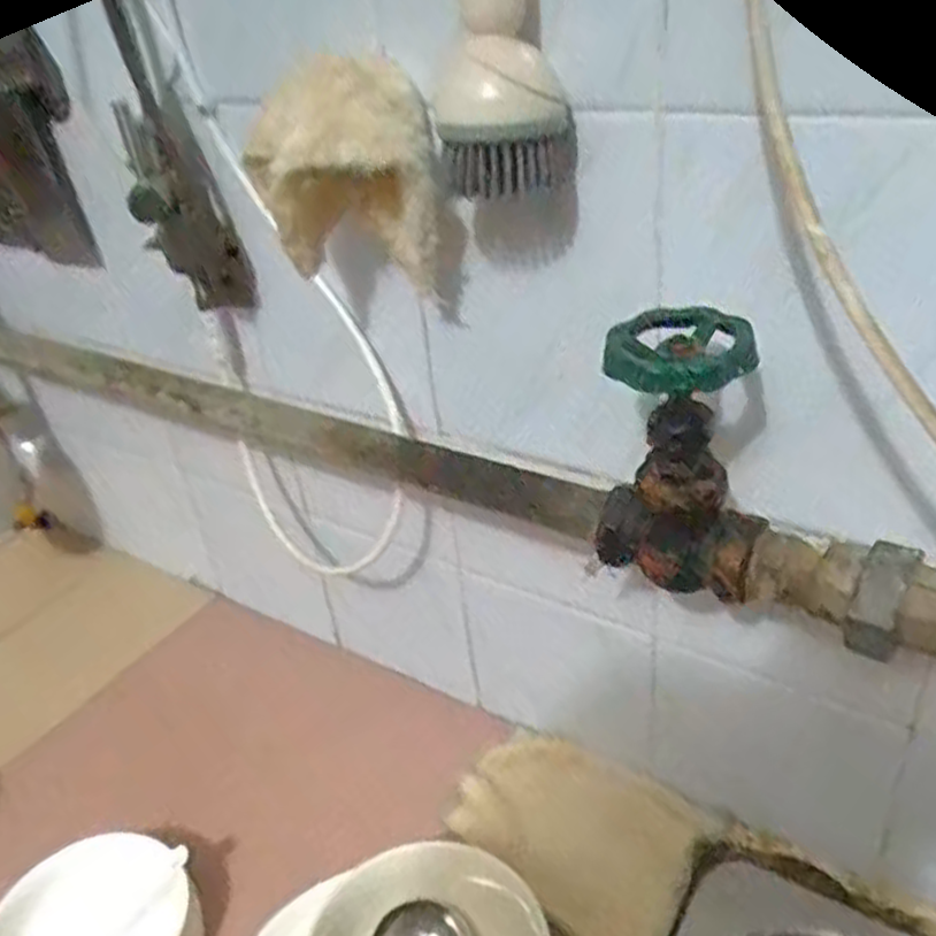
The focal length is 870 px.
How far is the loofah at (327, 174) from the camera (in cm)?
42.8
